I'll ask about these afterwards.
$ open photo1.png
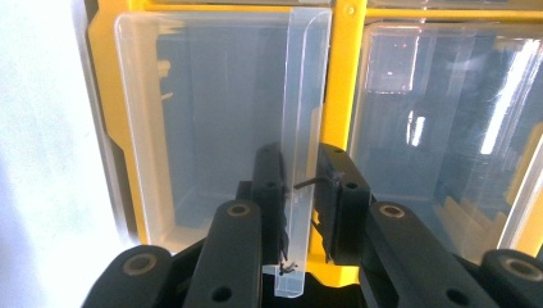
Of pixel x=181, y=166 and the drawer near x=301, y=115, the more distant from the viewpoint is pixel x=181, y=166.
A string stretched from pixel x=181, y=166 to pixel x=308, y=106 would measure 85 millimetres.
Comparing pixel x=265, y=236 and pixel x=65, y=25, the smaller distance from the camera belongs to pixel x=265, y=236.
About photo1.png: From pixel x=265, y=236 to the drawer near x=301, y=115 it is 41 millimetres.
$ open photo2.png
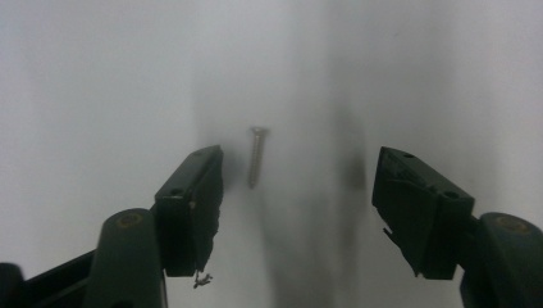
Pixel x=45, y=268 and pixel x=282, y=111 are 119 millimetres apart.
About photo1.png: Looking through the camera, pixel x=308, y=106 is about 92 millimetres away.
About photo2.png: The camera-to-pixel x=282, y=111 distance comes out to 110 millimetres.
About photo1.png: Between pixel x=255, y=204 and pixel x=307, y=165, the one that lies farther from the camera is pixel x=307, y=165.
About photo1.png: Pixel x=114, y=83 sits 128 millimetres from the camera.
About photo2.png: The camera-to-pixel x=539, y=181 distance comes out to 115 millimetres.
